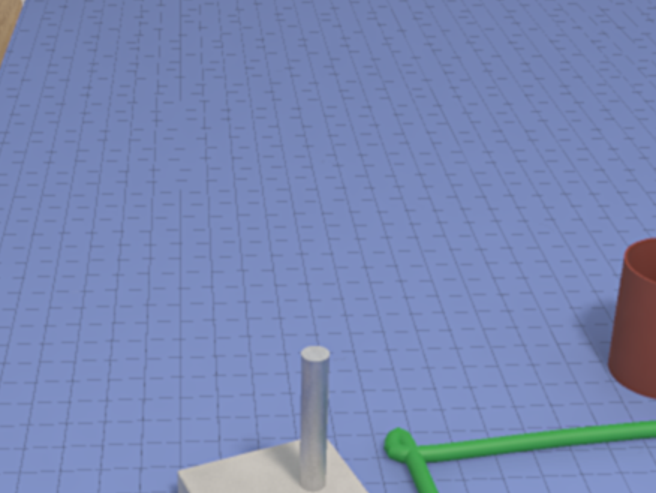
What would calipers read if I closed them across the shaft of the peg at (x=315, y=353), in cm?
0.9

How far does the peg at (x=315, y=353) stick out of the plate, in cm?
5.4

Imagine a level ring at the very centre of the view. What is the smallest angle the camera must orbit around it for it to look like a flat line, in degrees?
28

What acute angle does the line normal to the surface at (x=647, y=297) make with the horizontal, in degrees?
0

